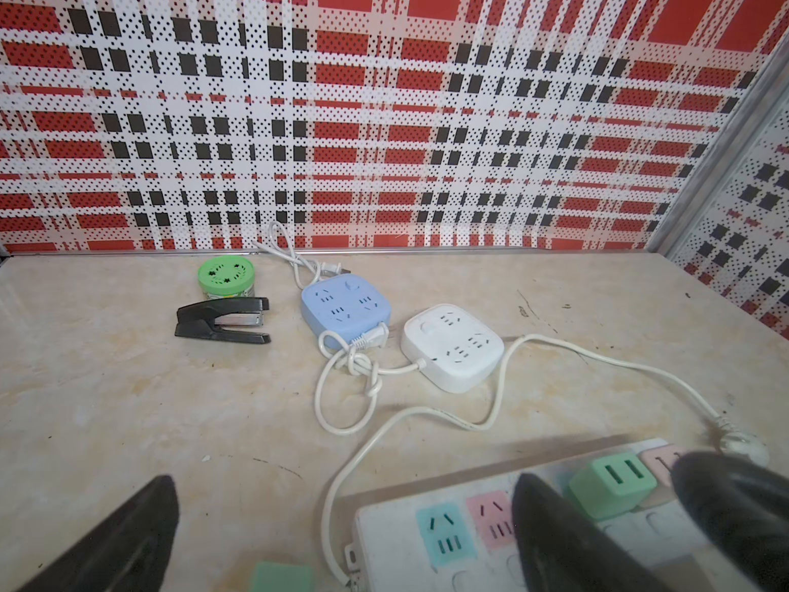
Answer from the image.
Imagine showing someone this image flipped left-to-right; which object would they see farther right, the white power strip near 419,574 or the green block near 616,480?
The white power strip.

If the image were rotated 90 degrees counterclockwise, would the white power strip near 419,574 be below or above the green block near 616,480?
Below.

